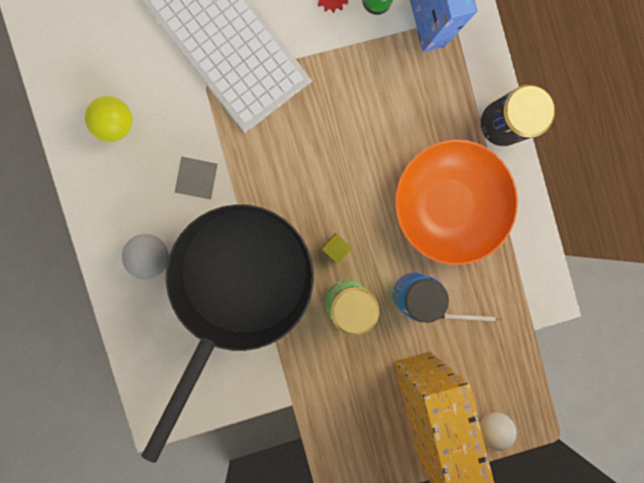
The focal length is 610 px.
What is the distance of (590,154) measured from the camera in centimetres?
135.5

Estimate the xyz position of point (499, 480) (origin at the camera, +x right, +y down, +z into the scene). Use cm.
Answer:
(34.2, 46.1, 118.0)

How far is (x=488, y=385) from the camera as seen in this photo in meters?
0.976

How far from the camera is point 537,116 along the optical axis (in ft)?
2.817

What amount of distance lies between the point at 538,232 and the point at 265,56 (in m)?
0.509

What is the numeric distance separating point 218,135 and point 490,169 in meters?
0.421

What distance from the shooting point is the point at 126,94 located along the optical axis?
3.041ft

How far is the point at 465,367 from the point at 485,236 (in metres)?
0.210

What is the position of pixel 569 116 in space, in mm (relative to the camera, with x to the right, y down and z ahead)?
(564, -286, 1397)

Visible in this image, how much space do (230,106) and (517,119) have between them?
41.8cm

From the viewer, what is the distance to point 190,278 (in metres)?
0.935

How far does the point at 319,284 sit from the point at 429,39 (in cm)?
40.3

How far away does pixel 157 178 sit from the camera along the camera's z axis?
933 mm

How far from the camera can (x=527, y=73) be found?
60.43 inches

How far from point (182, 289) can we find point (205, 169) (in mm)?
185

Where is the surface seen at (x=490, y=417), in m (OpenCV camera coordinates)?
(0.259, 0.270, 0.942)

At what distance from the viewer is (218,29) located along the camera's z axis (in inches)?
36.21

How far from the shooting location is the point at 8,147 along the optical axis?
5.422 feet
